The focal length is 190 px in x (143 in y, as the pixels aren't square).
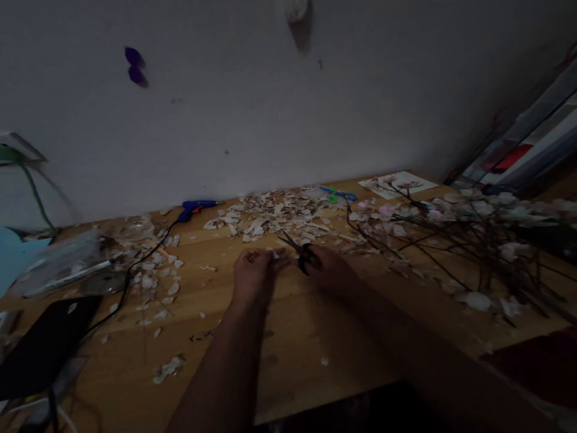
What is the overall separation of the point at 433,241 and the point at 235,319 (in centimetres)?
45.9

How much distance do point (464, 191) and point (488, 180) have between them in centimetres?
159.5

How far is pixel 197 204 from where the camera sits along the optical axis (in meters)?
0.568

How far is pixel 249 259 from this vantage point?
14.15 inches

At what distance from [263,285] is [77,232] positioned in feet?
1.905

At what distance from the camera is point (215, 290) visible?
1.202 ft

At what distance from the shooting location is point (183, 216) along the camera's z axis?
52.5 centimetres

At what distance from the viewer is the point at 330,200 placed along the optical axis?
1.906 ft

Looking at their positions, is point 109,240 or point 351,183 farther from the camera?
point 351,183

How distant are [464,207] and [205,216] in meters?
0.640

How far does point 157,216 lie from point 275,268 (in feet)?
1.424

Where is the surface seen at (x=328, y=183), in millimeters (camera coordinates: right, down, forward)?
(136, -151, 681)

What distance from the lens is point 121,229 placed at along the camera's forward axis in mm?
485

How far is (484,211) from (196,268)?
2.096ft

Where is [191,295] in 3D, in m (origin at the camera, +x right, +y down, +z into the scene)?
(-0.190, 0.204, 0.357)

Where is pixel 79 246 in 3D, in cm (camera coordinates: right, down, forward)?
(-48.9, 9.2, 40.8)

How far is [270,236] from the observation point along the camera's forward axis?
0.477 m

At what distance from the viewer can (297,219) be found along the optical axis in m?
0.518

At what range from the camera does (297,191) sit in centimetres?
63.7
